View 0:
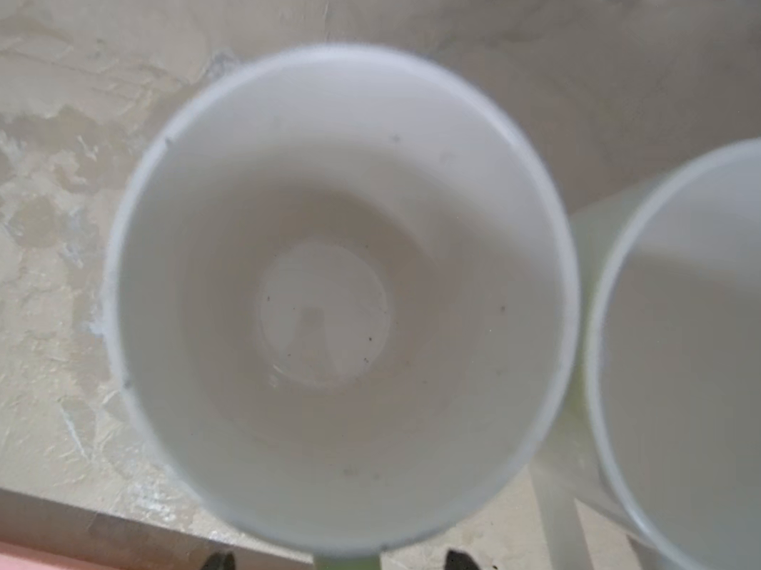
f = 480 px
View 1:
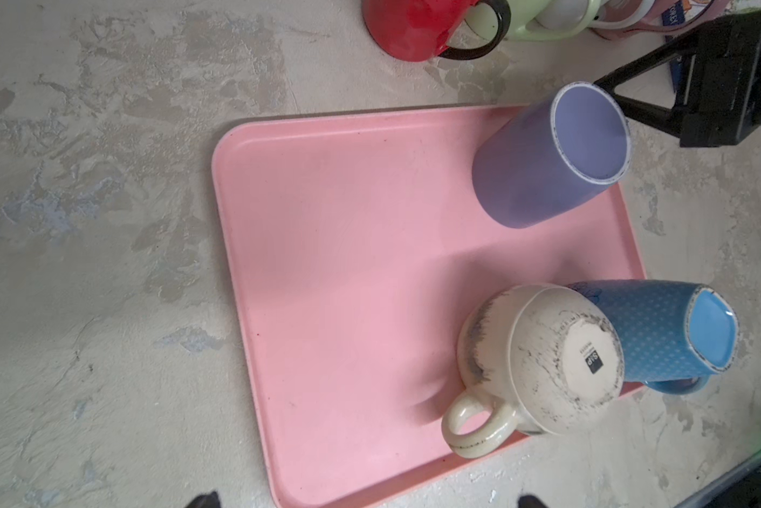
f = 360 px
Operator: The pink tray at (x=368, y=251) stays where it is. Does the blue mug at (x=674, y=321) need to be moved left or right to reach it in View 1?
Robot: left
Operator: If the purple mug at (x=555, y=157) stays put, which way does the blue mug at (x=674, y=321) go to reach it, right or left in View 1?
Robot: left
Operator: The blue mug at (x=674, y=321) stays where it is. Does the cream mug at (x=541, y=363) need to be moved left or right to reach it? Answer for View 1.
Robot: right
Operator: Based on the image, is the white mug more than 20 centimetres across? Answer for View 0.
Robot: No
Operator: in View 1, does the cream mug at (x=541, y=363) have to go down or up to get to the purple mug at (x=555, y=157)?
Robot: up
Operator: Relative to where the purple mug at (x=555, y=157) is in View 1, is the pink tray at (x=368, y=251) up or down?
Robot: down
